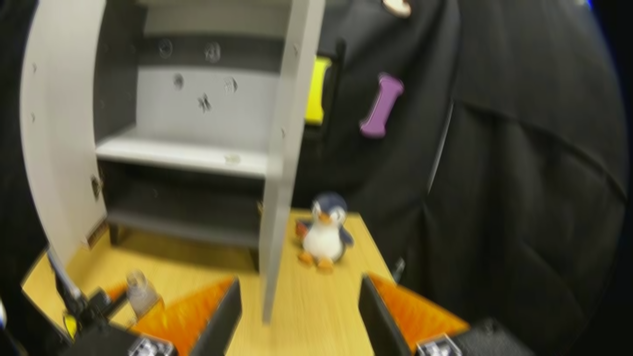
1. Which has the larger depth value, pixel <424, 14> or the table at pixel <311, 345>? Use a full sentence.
Of pixel <424, 14> and the table at pixel <311, 345>, the more remote from the camera is pixel <424, 14>.
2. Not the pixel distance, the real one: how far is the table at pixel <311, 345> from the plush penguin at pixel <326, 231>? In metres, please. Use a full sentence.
The distance from the table at pixel <311, 345> to the plush penguin at pixel <326, 231> is 0.349 meters.
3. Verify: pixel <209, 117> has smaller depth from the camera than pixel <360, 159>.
yes
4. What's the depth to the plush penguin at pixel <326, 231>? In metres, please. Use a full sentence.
The estimated depth of the plush penguin at pixel <326, 231> from the camera is 0.709 meters.
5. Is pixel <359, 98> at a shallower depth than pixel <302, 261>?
no
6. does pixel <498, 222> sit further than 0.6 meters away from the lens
yes
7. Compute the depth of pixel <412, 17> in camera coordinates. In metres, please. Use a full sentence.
The camera sees pixel <412, 17> at a depth of 0.865 meters.
